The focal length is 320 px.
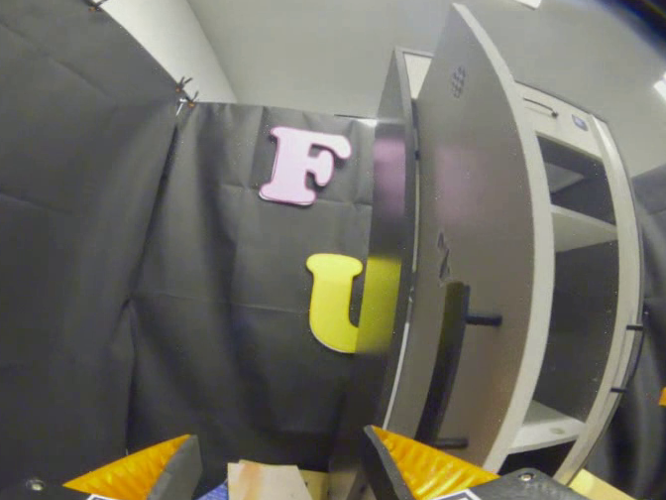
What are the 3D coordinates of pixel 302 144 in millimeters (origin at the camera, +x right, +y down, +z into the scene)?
(-98, -451, 1128)

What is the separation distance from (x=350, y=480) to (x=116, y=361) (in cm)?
68.9

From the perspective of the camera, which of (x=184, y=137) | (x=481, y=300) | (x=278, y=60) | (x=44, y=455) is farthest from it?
(x=278, y=60)

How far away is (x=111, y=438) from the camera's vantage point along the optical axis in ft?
1.834

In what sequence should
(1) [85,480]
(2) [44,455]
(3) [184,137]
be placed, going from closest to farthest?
(1) [85,480]
(2) [44,455]
(3) [184,137]

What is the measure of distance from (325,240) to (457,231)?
737 millimetres

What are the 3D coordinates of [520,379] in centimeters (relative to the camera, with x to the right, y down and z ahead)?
(11.5, 8.0, 14.8)

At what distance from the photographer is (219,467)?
70.4cm

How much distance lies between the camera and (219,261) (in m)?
0.905

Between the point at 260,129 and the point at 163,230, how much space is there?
574 mm

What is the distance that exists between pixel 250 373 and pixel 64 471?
2.076 feet

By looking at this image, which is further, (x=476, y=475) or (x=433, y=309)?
(x=433, y=309)

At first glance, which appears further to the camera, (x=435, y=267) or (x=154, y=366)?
(x=154, y=366)

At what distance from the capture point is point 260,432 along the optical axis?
30.44 inches

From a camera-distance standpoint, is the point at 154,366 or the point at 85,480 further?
the point at 154,366

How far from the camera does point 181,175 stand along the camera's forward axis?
95.9 cm

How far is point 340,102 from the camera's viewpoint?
94.30 inches

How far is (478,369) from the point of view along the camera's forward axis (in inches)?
8.04

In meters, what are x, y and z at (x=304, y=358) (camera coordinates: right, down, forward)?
(-0.075, 0.359, 0.872)

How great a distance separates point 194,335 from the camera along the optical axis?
0.807 meters

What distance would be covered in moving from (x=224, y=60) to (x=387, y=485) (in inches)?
100.69

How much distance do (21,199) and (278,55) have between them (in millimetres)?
2046

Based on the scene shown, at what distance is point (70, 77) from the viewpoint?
1.611 feet
